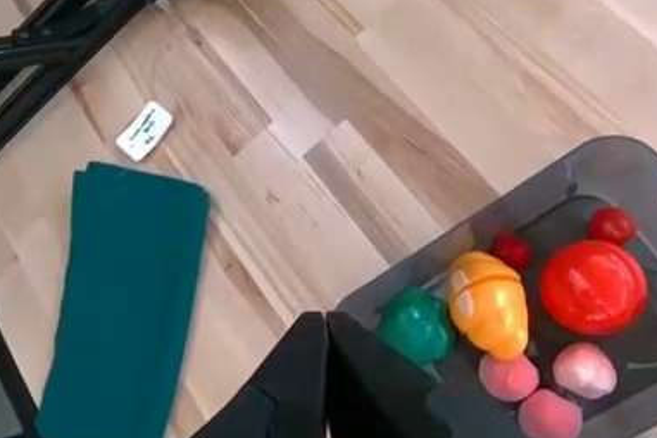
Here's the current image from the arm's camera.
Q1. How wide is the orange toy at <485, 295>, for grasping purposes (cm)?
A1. 4.3

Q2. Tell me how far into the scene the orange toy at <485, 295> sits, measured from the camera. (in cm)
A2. 32.2

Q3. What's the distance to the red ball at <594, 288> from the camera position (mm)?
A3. 310

